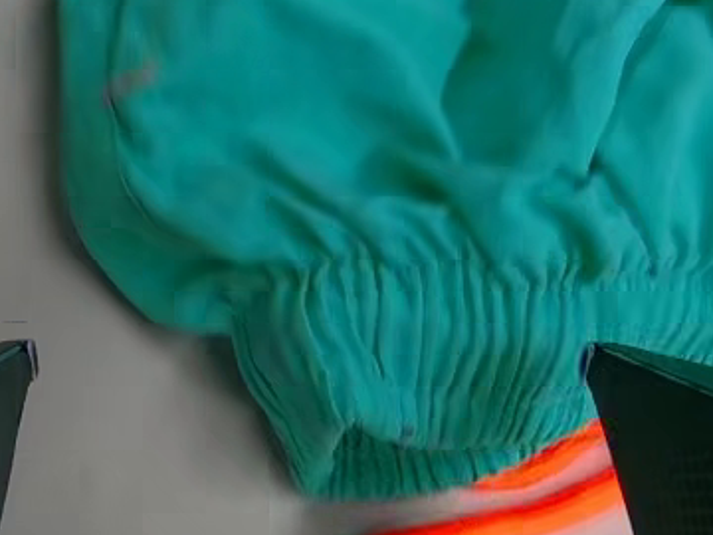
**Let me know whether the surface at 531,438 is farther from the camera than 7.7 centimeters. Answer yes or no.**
Yes.

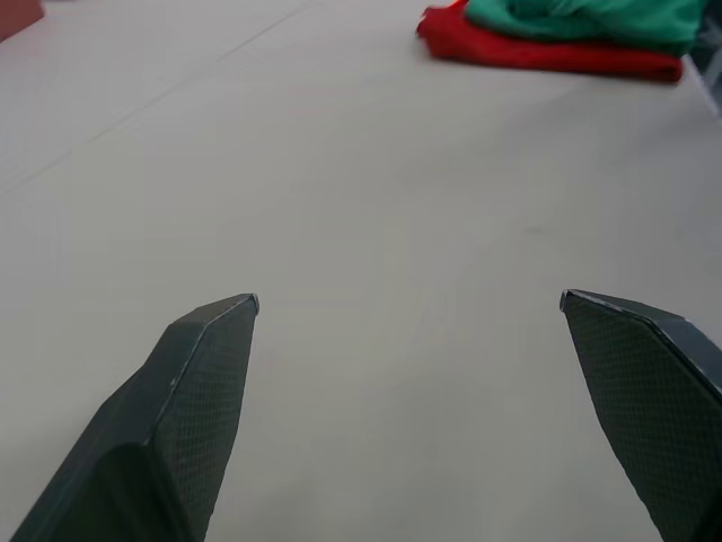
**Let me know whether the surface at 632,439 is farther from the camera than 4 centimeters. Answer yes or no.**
Yes.

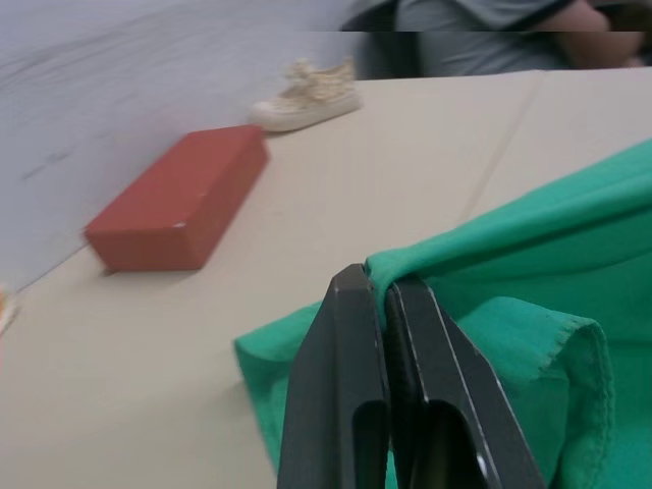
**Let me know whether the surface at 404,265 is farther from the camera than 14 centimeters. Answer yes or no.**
No.

